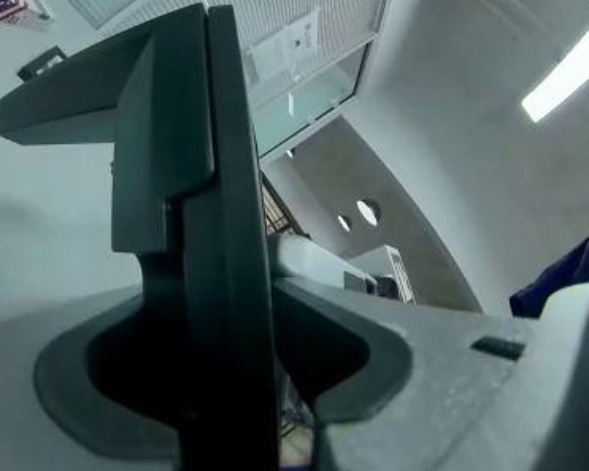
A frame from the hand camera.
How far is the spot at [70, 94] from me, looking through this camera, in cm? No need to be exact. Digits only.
7
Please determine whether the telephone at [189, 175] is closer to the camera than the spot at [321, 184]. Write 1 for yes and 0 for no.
1
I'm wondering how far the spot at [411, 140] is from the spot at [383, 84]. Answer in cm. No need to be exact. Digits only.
74
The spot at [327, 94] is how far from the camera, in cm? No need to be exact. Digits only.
218
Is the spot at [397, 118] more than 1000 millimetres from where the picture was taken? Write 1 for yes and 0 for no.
1
